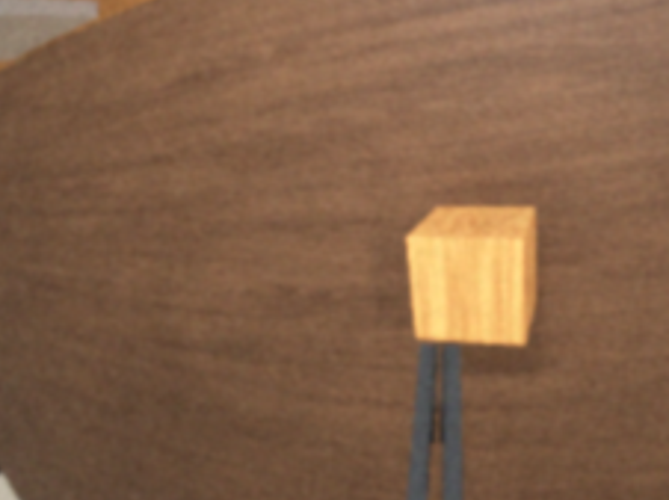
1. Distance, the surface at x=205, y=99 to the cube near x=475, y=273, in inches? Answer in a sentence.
The distance of the surface at x=205, y=99 from the cube near x=475, y=273 is about 9.1 inches.
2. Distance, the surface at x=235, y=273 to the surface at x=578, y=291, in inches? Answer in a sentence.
The distance of the surface at x=235, y=273 from the surface at x=578, y=291 is about 9.8 inches.
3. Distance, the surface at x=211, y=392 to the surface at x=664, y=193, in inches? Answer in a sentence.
The distance of the surface at x=211, y=392 from the surface at x=664, y=193 is about 15.9 inches.
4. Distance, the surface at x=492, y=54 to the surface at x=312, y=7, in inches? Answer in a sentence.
The distance of the surface at x=492, y=54 from the surface at x=312, y=7 is about 4.7 inches.
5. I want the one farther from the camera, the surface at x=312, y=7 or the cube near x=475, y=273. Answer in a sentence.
Between the surface at x=312, y=7 and the cube near x=475, y=273, the one lying at greater depth is the surface at x=312, y=7.
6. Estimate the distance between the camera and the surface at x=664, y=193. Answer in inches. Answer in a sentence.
Relative to the camera, the surface at x=664, y=193 sits at a depth of 9.5 inches.
